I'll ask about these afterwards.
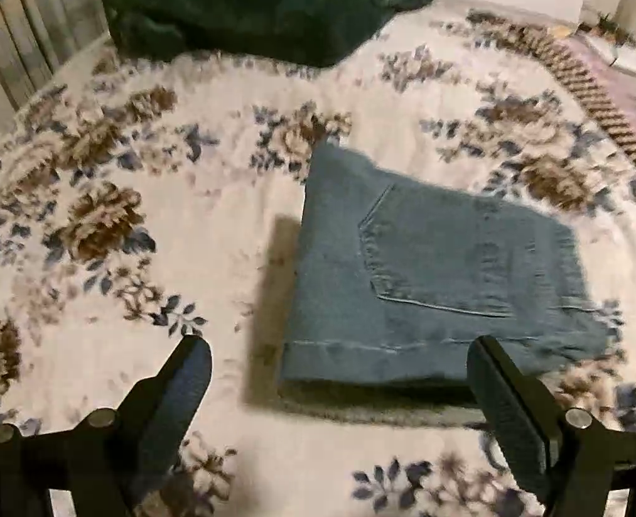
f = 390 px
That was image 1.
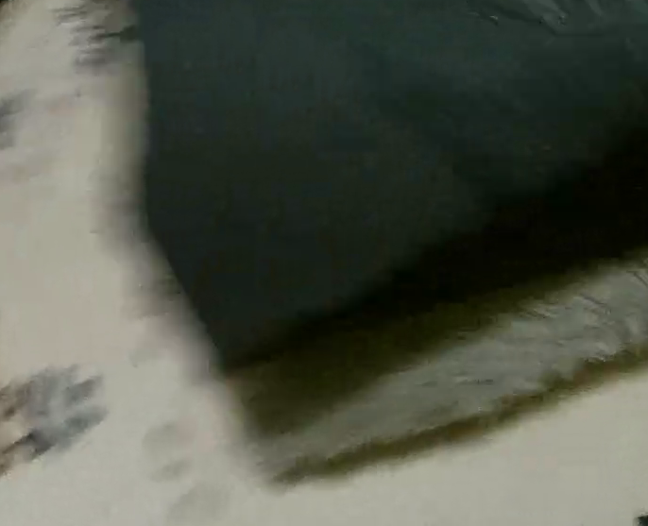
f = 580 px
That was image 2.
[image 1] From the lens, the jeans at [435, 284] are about 308 mm away.
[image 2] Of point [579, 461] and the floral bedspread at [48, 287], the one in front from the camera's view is point [579, 461].
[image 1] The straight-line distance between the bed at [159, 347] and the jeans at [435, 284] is 329 mm.
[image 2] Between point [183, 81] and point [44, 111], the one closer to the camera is point [183, 81].
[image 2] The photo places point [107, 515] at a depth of 241 mm.
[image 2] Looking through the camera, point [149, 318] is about 270 mm away.
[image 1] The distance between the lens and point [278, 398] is 400 mm.
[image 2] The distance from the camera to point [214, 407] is 231 mm.
